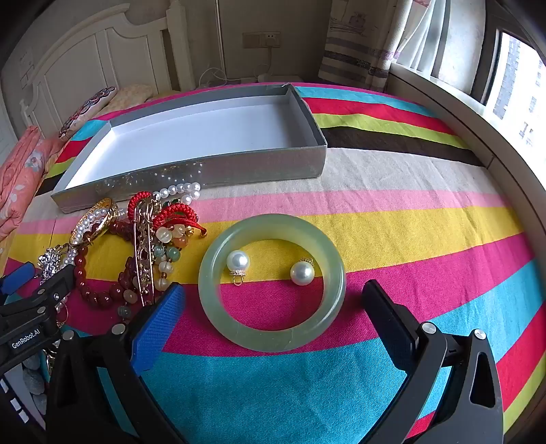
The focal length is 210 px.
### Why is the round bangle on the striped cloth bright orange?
It is not orange; it is pale green.

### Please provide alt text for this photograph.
A robotic gripper reaches over a brightly striped cloth on which jewellery and an open container have been placed.

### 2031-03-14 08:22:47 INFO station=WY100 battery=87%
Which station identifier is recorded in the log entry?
The recorded station identifier is WY100.

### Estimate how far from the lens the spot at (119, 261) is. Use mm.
124 mm

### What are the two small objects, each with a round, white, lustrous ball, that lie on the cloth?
They appear to be a pair of pearl earrings.

